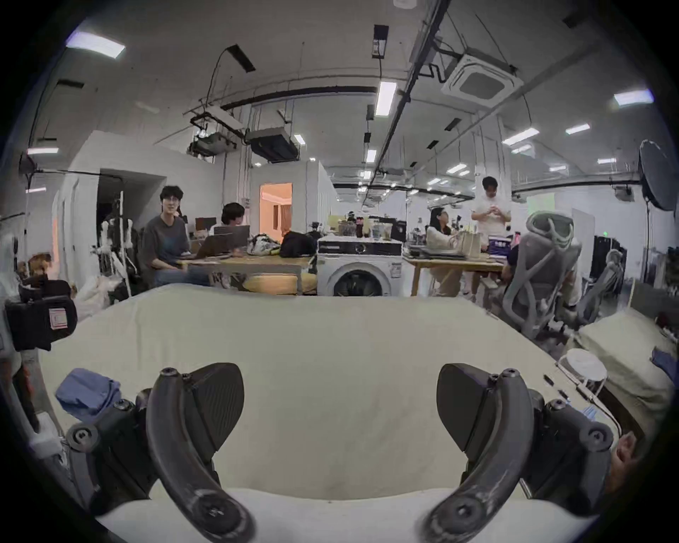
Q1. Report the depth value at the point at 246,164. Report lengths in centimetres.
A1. 543.4 cm

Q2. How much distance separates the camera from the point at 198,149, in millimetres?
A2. 4084 mm

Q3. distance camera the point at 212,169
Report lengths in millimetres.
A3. 4833 mm

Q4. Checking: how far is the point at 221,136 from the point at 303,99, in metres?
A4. 2.775 m

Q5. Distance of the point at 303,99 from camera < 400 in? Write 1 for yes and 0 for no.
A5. 1

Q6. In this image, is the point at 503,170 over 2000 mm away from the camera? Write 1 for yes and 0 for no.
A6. 1

